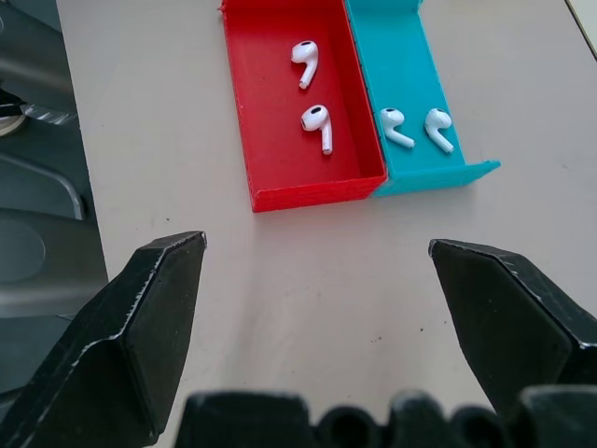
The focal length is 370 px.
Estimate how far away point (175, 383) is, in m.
0.078
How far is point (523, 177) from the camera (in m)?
0.254
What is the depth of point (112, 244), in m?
0.200
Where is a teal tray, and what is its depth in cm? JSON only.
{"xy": [403, 83], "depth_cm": 25.7}
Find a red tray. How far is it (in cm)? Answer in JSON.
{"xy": [291, 175], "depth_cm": 22.4}
